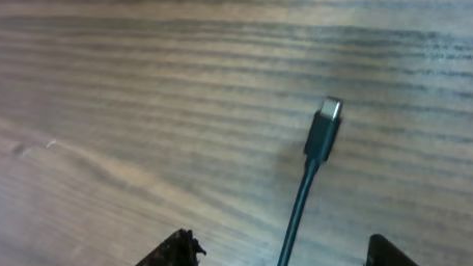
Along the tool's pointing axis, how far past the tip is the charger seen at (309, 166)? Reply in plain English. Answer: Estimated 2.5 in.
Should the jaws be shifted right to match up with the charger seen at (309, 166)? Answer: yes
